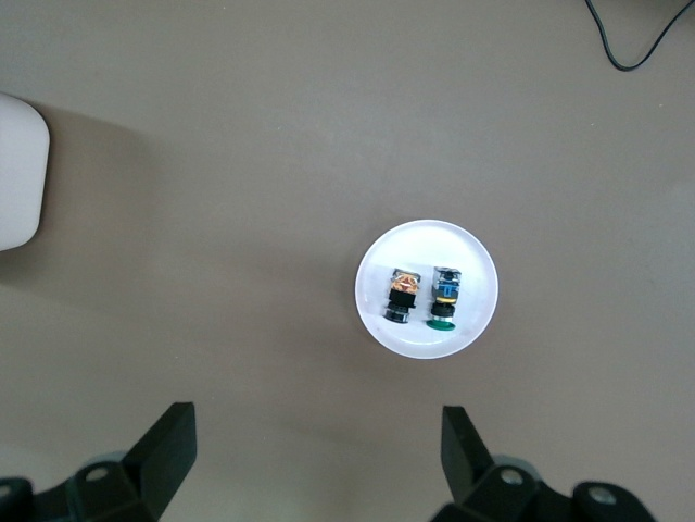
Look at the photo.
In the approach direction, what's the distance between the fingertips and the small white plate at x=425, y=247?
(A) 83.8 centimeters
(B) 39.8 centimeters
(B)
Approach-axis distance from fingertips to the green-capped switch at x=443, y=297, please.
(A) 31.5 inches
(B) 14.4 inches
(B)
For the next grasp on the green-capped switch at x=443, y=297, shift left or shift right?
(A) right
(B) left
(A)
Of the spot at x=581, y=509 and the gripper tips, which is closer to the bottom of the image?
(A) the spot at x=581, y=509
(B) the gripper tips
(A)
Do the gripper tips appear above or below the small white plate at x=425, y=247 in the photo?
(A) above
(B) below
(B)
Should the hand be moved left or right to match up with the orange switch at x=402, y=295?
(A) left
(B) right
(B)
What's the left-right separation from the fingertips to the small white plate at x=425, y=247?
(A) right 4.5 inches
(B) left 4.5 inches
(A)
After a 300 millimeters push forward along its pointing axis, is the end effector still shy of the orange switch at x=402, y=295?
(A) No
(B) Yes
(B)
